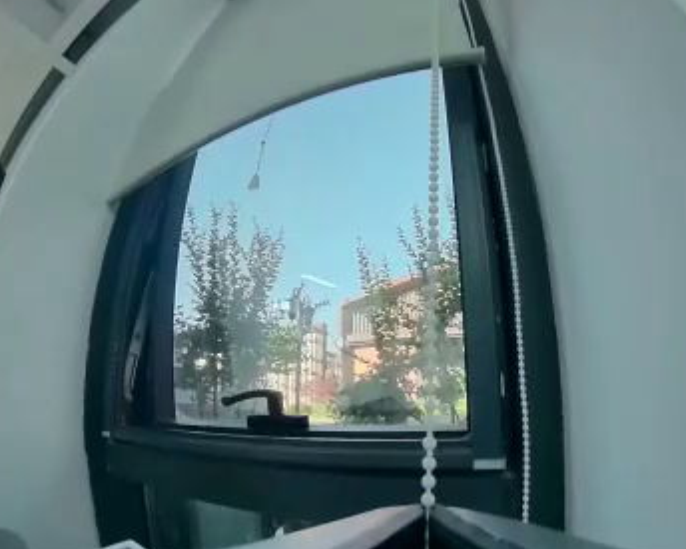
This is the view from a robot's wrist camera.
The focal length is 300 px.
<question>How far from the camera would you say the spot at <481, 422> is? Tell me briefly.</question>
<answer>It's 9.3 in away.</answer>
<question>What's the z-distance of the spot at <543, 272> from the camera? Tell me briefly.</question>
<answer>I'd estimate 9.2 in.</answer>
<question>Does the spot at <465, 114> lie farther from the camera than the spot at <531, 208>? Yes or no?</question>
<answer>yes</answer>
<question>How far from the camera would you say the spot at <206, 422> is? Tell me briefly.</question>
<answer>That's 20.4 in.</answer>
